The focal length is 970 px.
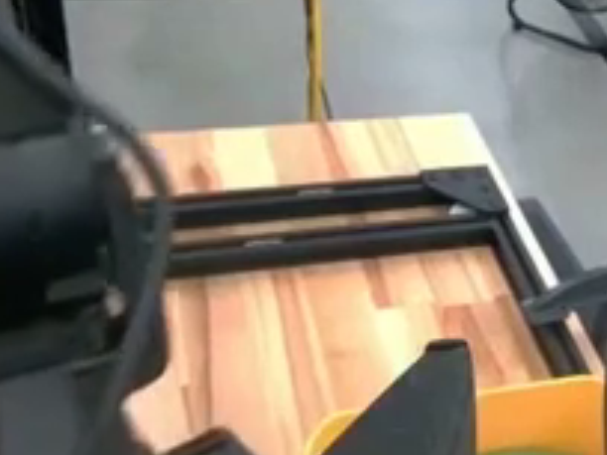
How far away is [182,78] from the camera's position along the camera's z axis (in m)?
2.538

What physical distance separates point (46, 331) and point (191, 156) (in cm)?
54.4

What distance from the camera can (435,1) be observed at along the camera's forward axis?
2.928 metres

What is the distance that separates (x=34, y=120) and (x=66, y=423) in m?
0.093

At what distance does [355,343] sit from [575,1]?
2.337 metres

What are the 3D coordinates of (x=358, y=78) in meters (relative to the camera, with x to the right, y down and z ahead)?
(0.152, -0.393, 2.561)

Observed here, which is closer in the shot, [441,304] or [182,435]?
[182,435]

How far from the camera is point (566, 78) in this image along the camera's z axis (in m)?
2.605

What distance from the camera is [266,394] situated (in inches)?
25.83

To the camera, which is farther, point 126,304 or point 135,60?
point 135,60

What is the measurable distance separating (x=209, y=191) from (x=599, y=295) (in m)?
0.316

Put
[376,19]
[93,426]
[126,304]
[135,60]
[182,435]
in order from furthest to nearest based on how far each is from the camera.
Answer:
1. [376,19]
2. [135,60]
3. [182,435]
4. [126,304]
5. [93,426]

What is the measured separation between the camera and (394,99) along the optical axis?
2.492 m

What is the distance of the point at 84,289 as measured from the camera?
0.319m

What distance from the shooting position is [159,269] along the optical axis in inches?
12.64

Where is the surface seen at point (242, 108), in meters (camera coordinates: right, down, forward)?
(-0.141, -0.295, 2.441)

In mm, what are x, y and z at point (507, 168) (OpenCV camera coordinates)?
(492, -143, 2277)

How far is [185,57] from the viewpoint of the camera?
2.614m

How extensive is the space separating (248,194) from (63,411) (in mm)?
497

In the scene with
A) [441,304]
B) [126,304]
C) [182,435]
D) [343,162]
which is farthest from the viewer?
[343,162]

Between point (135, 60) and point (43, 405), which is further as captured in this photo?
point (135, 60)

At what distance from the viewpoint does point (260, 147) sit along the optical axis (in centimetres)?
86.0

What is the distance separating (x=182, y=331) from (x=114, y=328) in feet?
1.259
